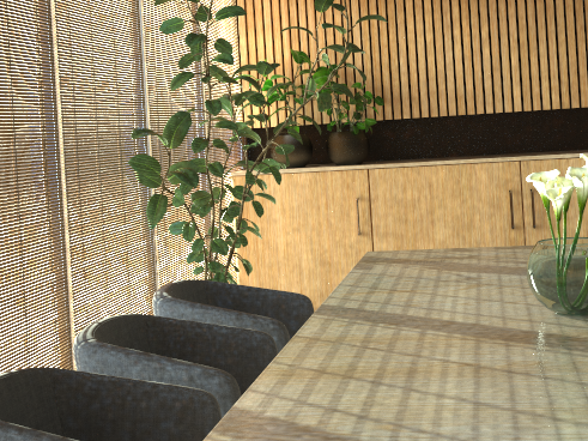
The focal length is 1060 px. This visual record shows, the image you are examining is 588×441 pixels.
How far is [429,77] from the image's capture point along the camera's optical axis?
9.32 metres

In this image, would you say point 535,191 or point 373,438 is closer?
point 373,438

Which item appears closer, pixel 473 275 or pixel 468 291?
pixel 468 291

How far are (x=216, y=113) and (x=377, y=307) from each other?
9.45ft

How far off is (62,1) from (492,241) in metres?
4.50

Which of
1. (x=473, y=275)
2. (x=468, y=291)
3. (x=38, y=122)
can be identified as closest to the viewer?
(x=468, y=291)

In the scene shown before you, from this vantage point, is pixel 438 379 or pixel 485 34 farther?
pixel 485 34

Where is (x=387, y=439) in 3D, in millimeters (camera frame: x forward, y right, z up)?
(2301, 197, -460)

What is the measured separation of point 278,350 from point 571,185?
142cm

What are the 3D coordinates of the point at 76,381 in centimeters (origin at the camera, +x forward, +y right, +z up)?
(325, -66, -49)

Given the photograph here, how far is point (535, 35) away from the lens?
30.0 ft

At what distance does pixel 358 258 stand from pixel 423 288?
464cm

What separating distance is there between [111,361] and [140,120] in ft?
11.1

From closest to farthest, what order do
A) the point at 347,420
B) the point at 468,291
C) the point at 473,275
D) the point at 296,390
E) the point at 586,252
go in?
1. the point at 347,420
2. the point at 296,390
3. the point at 586,252
4. the point at 468,291
5. the point at 473,275

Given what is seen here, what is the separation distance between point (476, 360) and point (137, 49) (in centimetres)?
428

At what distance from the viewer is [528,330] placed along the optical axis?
336 cm

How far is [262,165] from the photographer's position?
7510mm

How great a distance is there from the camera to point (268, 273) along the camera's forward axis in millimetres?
9119

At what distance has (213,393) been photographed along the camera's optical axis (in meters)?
3.49

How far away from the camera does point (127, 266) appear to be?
6.43 meters

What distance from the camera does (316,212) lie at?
29.5 feet

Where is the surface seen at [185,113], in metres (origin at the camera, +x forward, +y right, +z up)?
(6.46, -0.67, 0.66)

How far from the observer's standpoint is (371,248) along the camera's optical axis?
29.3 ft
